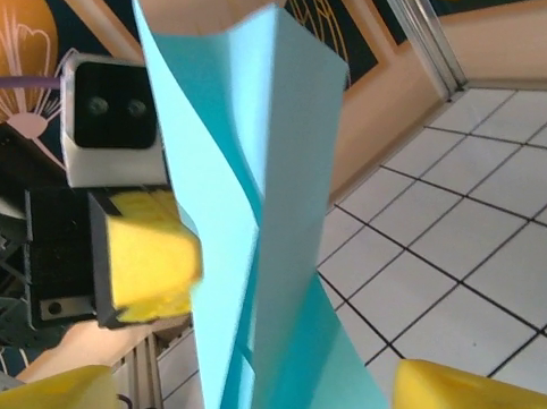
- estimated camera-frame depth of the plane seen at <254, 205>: 118 mm
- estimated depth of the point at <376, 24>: 793 mm
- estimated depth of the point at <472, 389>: 76 mm
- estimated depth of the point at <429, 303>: 488 mm
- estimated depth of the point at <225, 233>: 132 mm
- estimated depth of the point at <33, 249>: 189 mm
